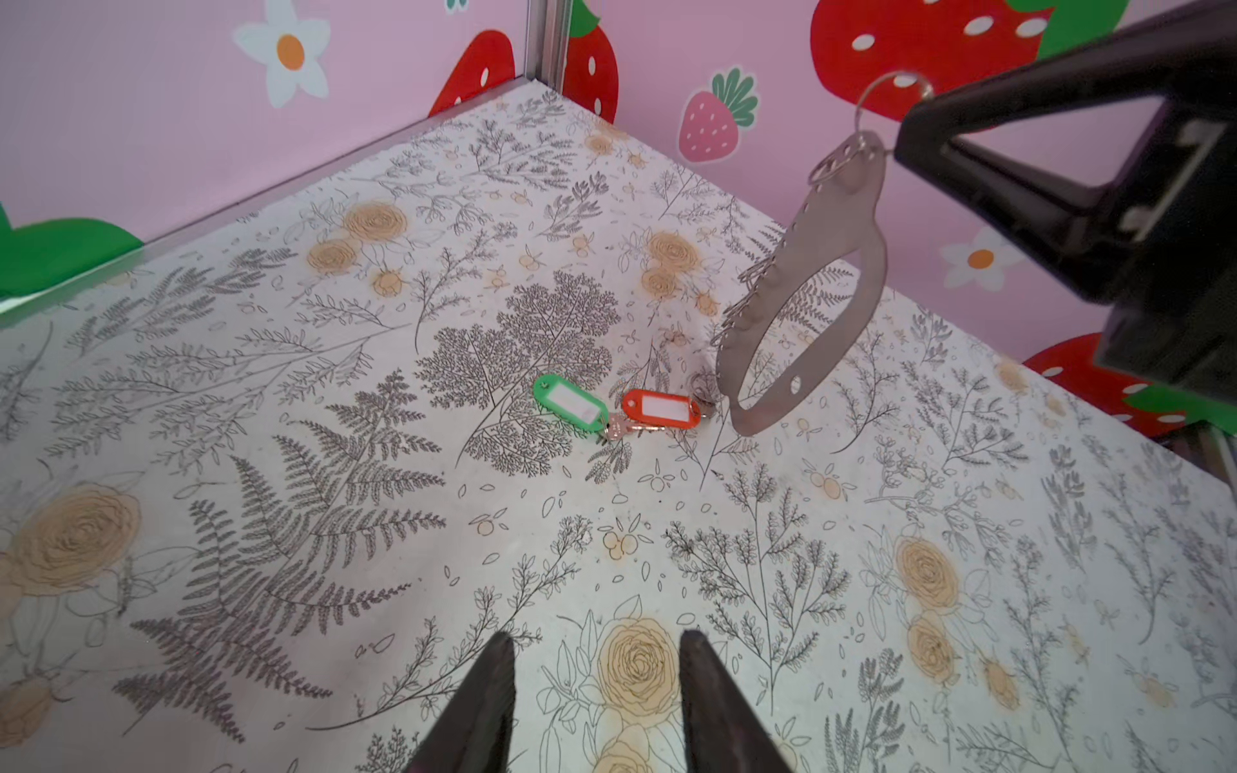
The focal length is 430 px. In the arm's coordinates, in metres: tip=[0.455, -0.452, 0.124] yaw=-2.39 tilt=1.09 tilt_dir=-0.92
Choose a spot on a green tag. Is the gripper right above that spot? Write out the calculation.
Green tag: pixel (571, 400)
Where the gripper would land: (547, 693)
Offset right in the image ≈ 0.005 m
Offset up in the image ≈ 0.137 m
Image right, in the arm's axes = (cos(yaw), sin(yaw)) = (cos(-2.39), sin(-2.39)) = (-0.731, -0.683)
Image up, in the arm's axes = (-sin(yaw), cos(yaw)) = (0.683, -0.731)
Move = offset right × image right + offset up × image up = 0.005 × (-0.731, -0.683) + 0.137 × (0.683, -0.731) = (0.090, -0.104) m
Target = tip + move = (0.455, -0.452) + (0.090, -0.104) = (0.545, -0.556) m
Length of the move = √(0.090² + (-0.104)²) = 0.138 m
Lined up (within 0.02 m)? 0.138 ≥ 0.02, so no
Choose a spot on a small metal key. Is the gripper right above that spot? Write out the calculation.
Small metal key: pixel (616, 427)
Where the gripper would land: (547, 693)
Offset right in the image ≈ 0.032 m
Offset up in the image ≈ 0.125 m
Image right, in the arm's axes = (cos(yaw), sin(yaw)) = (cos(-2.39), sin(-2.39)) = (-0.731, -0.683)
Image up, in the arm's axes = (-sin(yaw), cos(yaw)) = (0.683, -0.731)
Move = offset right × image right + offset up × image up = 0.032 × (-0.731, -0.683) + 0.125 × (0.683, -0.731) = (0.062, -0.113) m
Target = tip + move = (0.455, -0.452) + (0.062, -0.113) = (0.517, -0.565) m
Length of the move = √(0.062² + (-0.113)²) = 0.129 m
Lined up (within 0.02 m)? 0.129 ≥ 0.02, so no
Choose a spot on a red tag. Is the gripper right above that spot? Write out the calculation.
Red tag: pixel (659, 410)
Where the gripper would land: (547, 693)
Offset right in the image ≈ 0.058 m
Offset up in the image ≈ 0.134 m
Image right, in the arm's axes = (cos(yaw), sin(yaw)) = (cos(-2.39), sin(-2.39)) = (-0.731, -0.683)
Image up, in the arm's axes = (-sin(yaw), cos(yaw)) = (0.683, -0.731)
Move = offset right × image right + offset up × image up = 0.058 × (-0.731, -0.683) + 0.134 × (0.683, -0.731) = (0.049, -0.138) m
Target = tip + move = (0.455, -0.452) + (0.049, -0.138) = (0.504, -0.590) m
Length of the move = √(0.049² + (-0.138)²) = 0.146 m
Lined up (within 0.02 m)? 0.146 ≥ 0.02, so no
